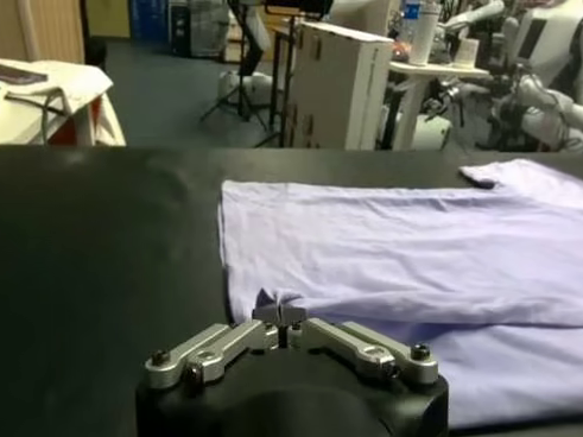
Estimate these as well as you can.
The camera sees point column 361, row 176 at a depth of 50.9 centimetres.
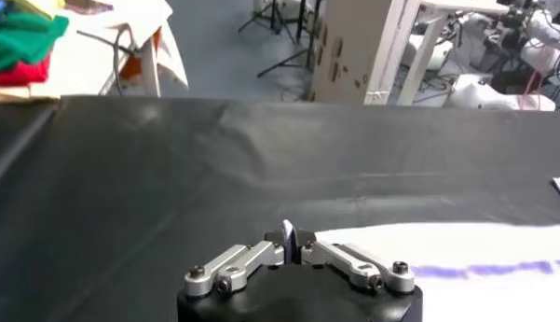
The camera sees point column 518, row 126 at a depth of 47.9 centimetres.
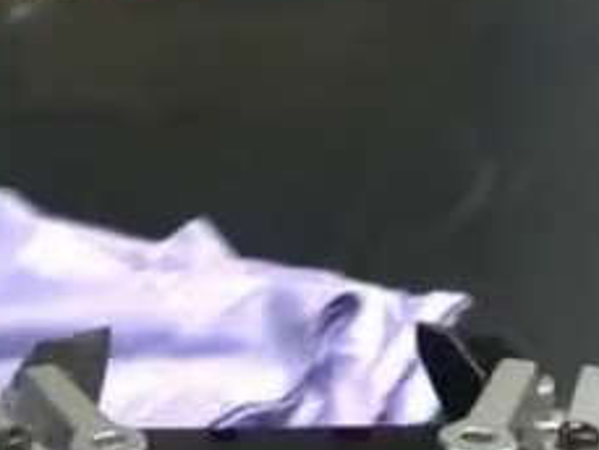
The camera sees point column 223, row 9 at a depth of 63.2 centimetres.
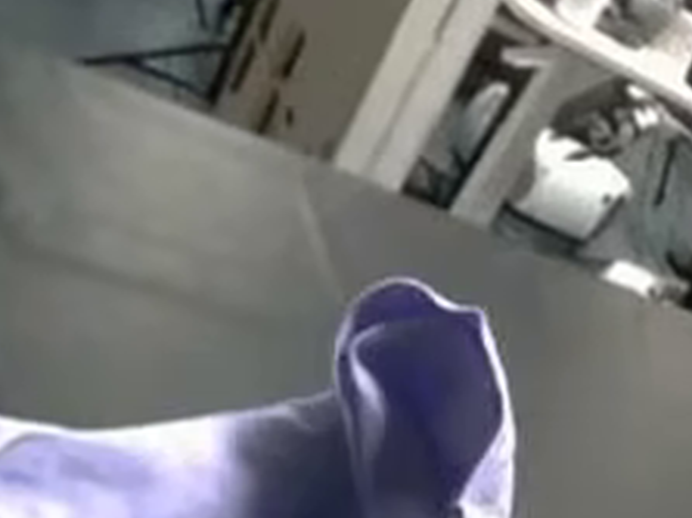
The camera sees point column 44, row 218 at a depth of 45.9 centimetres.
